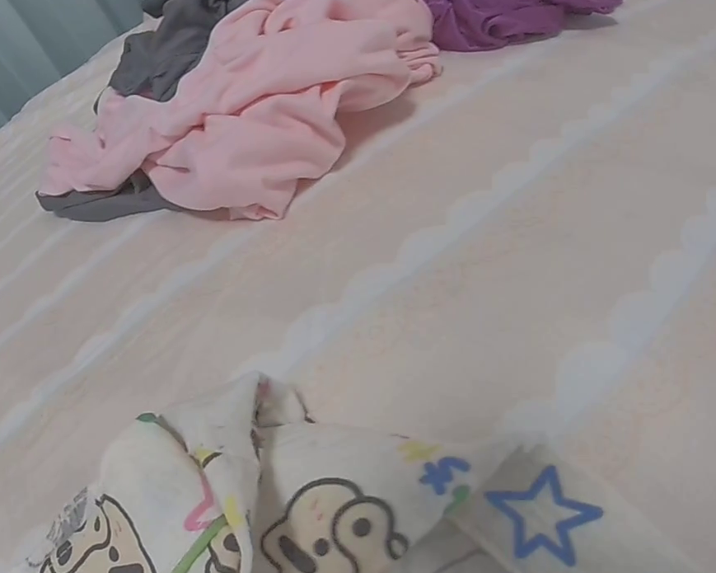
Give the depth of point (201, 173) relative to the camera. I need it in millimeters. Approximately 203 mm.
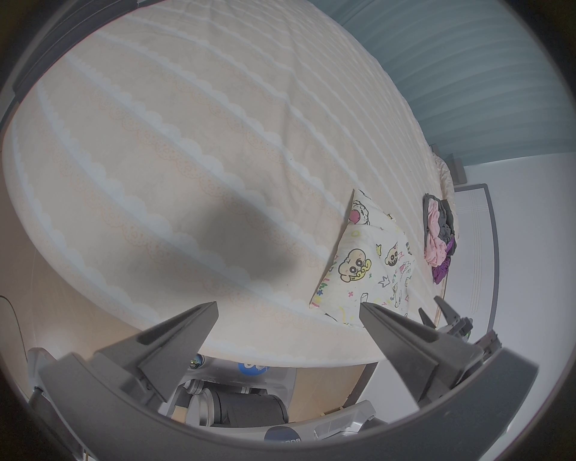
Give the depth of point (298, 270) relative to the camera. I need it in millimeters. Approximately 184 mm.
